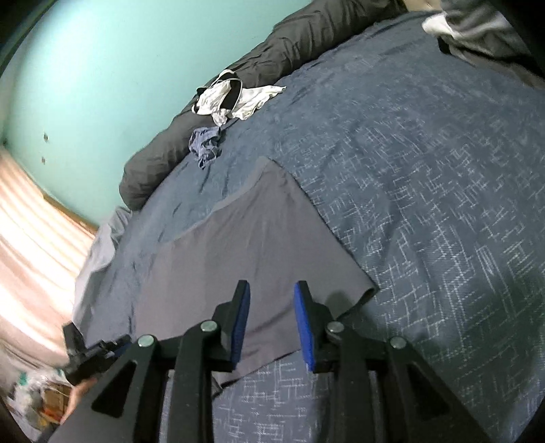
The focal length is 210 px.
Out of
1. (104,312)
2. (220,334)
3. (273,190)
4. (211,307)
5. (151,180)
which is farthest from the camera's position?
(151,180)

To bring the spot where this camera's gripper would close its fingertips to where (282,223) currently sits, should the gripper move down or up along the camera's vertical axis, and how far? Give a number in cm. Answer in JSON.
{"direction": "up", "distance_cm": 4.8}

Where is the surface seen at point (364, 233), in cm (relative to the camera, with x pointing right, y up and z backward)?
(7.0, 0.1, -14.9)

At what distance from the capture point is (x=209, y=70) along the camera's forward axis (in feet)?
2.646

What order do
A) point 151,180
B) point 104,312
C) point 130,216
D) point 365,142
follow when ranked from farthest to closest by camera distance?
1. point 130,216
2. point 151,180
3. point 104,312
4. point 365,142

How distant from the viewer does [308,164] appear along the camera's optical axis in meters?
0.241

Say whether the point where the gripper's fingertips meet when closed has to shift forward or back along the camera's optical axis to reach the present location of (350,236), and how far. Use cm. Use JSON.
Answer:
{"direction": "forward", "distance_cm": 2.8}

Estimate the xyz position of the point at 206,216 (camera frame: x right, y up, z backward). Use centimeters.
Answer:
(-11.2, 3.2, -34.7)

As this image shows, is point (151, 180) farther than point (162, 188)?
Yes

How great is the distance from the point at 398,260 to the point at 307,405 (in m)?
0.112

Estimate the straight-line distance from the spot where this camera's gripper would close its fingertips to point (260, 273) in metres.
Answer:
0.070

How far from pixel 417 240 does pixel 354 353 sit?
9.5 centimetres

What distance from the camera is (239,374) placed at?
15.2cm

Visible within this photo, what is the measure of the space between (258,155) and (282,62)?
545 millimetres

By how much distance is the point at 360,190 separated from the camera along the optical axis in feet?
0.560

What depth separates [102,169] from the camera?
1146mm

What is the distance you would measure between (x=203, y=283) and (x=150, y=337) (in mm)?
188

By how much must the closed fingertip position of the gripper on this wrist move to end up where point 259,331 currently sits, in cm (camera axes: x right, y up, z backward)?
(-1.2, -4.6, -3.6)

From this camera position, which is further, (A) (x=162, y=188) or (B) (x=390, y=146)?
(A) (x=162, y=188)

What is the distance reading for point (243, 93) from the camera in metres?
0.660

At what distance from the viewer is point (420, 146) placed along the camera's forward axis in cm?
14.4

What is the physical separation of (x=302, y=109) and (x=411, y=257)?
0.351m

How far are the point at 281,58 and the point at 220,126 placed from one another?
0.363 meters

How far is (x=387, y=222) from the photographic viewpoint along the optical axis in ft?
0.457

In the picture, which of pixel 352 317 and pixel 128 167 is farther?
pixel 128 167

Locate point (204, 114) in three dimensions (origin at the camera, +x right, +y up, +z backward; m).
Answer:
(-0.280, 0.494, -0.731)

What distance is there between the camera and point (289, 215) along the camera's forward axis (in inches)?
8.38
